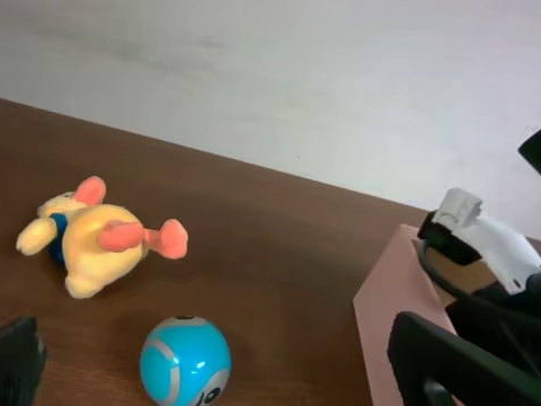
In the camera on the hand, the blue ball is how much up or down from the gripper center line (centimetres)?
down 10 centimetres
Project the fingertip-to-yellow plush toy vector onto the approach axis: how long is it (centimetres)?
about 17 centimetres
is the blue ball more right than the gripper fingers
Yes or no?
no
Say whether the yellow plush toy is left of the gripper. Yes or no?
yes
How far forward is the blue ball, measured from the fingertips along where the gripper points (centimetres)?
about 8 centimetres
